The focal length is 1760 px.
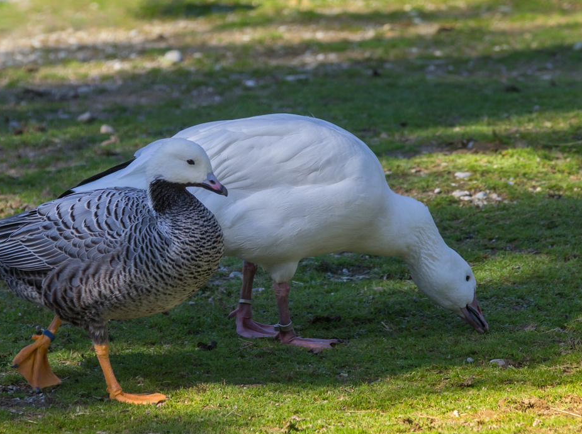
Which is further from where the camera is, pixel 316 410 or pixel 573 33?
pixel 573 33

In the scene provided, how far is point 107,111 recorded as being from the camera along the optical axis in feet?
64.6

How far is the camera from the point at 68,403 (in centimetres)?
938

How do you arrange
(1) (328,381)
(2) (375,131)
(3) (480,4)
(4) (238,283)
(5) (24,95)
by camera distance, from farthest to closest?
1. (3) (480,4)
2. (5) (24,95)
3. (2) (375,131)
4. (4) (238,283)
5. (1) (328,381)

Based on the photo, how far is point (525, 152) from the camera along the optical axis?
1606 cm

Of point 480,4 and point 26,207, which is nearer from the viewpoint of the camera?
point 26,207

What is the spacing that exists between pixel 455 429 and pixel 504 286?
148 inches

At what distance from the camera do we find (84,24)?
27.0m

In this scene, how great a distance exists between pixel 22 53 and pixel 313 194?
14980 mm

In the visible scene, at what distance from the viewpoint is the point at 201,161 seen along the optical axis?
358 inches

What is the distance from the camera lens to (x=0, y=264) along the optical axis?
31.9ft

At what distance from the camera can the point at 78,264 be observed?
30.7ft

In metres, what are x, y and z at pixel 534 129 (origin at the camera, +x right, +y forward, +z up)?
(2.38, 17.24, 0.86)

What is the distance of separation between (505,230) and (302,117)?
2.82 m

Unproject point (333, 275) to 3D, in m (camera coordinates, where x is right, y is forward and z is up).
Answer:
(0.32, 13.16, -0.44)

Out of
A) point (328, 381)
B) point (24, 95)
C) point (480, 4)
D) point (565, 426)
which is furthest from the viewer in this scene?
point (480, 4)

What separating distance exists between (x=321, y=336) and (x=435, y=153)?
5.51 metres

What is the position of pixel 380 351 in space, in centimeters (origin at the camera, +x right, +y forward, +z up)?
(54, 1052, -80)

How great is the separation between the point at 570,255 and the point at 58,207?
436 centimetres

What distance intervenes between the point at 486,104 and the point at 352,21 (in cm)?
719

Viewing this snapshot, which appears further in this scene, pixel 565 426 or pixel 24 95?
pixel 24 95

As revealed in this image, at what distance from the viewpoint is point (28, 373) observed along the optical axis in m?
9.54

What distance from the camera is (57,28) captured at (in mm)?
26759
